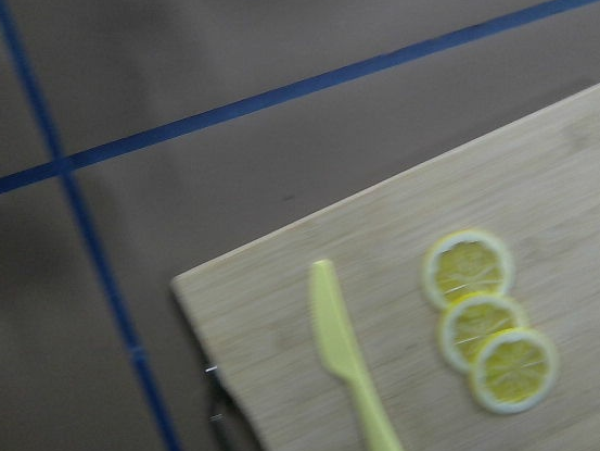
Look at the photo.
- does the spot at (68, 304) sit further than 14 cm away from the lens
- yes
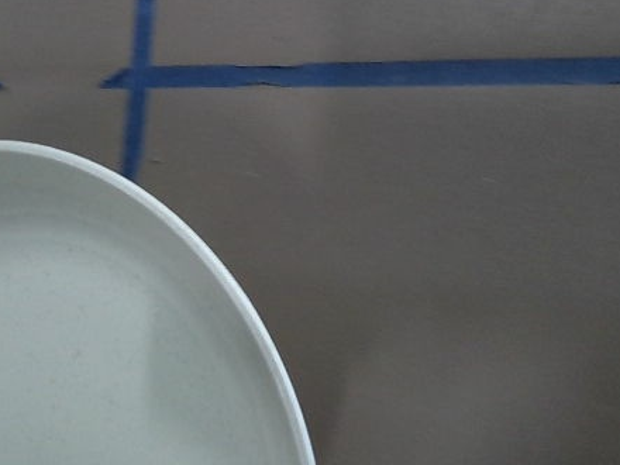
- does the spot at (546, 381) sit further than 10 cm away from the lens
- yes
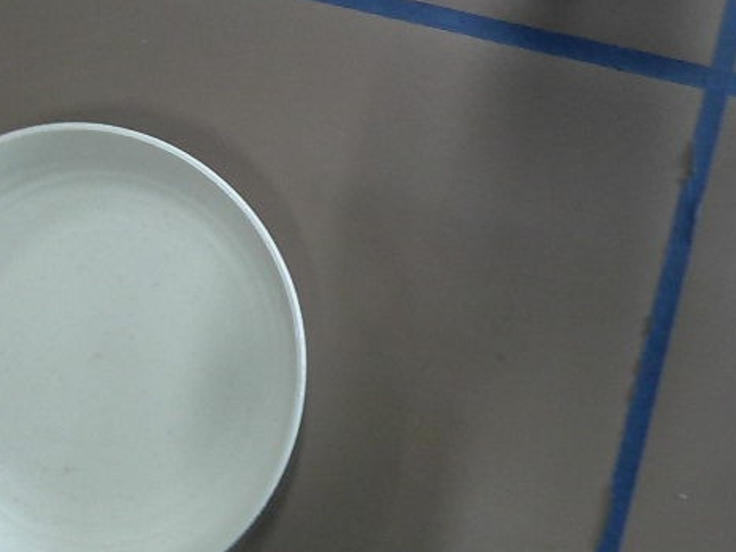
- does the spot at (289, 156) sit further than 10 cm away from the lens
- yes
